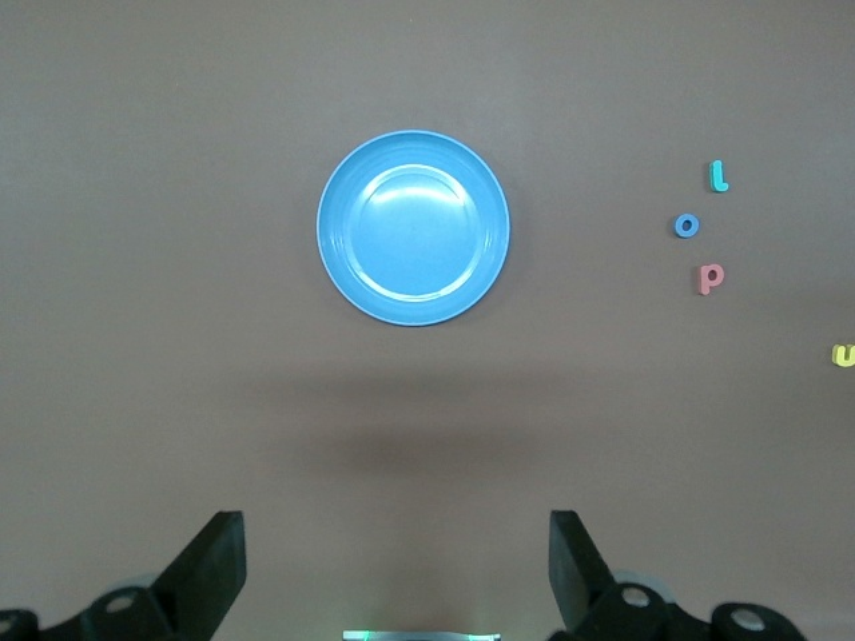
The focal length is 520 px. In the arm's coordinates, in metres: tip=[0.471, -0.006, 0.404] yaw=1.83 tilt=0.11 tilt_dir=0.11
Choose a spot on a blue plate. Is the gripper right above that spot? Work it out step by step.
Blue plate: pixel (413, 227)
Where the gripper would land: (427, 313)
Offset right in the picture ≈ -0.012 m
Offset up in the picture ≈ 0.090 m
Picture right, in the arm's axes = (cos(yaw), sin(yaw)) = (cos(1.83), sin(1.83)) = (-0.256, 0.967)
Picture up, in the arm's axes = (-sin(yaw), cos(yaw)) = (-0.967, -0.256)
Move = offset right · picture right + offset up · picture up = -0.012 · (-0.256, 0.967) + 0.090 · (-0.967, -0.256) = (-0.084, -0.035) m
Target = tip + move = (0.471, -0.006) + (-0.084, -0.035) = (0.387, -0.041) m
Length of the move = √((-0.084)² + (-0.035)²) = 0.091 m
Lined up (within 0.02 m)? 0.091 ≥ 0.02, so no
